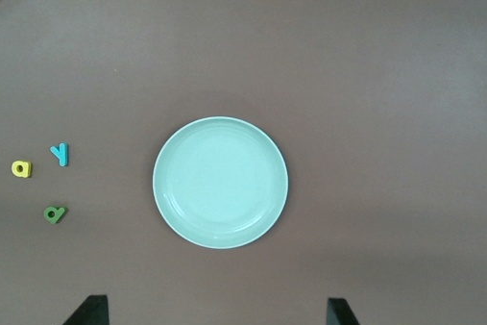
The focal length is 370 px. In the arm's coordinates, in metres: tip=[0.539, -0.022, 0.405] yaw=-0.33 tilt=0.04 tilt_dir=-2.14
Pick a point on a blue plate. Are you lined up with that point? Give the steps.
Blue plate: at (220, 174)
Where the gripper would land: (237, 170)
Offset right in the picture ≈ -0.027 m
Offset up in the picture ≈ -0.006 m
Picture right, in the arm's axes = (cos(yaw), sin(yaw)) = (cos(-0.33), sin(-0.33)) = (0.946, -0.324)
Picture up, in the arm's axes = (-sin(yaw), cos(yaw)) = (0.324, 0.946)
Move = offset right × picture right + offset up × picture up = -0.027 × (0.946, -0.324) + (-0.006) × (0.324, 0.946) = (-0.027, 0.003) m
Target = tip + move = (0.539, -0.022) + (-0.027, 0.003) = (0.512, -0.019) m
Length of the move = √((-0.027)² + 0.003²) = 0.027 m
Lined up (within 0.02 m)? 0.027 ≥ 0.02, so no
